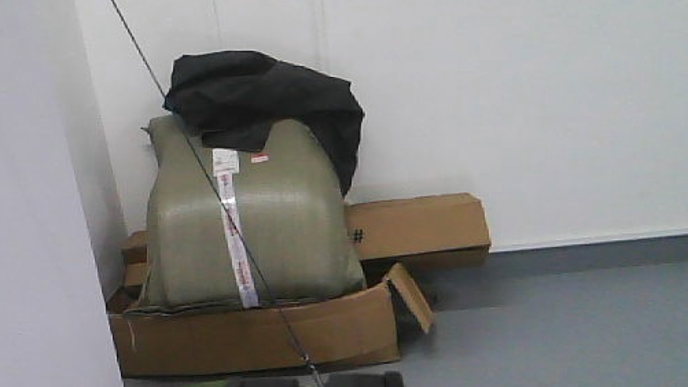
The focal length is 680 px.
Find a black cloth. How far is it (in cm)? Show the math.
Location: (264, 88)
Edge pixels: (170, 75), (359, 143)
Size in pixels = √((359 − 170)² + (143 − 75)²) = 201 px
Actual size ≈ 63.1 cm
Distance = focal length × actual size ÷ size in pixels = 680 × 63.1 ÷ 201 = 213.5 cm
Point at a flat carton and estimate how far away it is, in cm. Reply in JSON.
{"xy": [415, 225], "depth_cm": 220.3}
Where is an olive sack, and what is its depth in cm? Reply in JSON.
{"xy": [250, 213], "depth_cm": 192.4}
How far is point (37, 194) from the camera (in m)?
1.293
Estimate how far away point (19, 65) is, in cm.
126.4
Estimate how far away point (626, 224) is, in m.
2.482
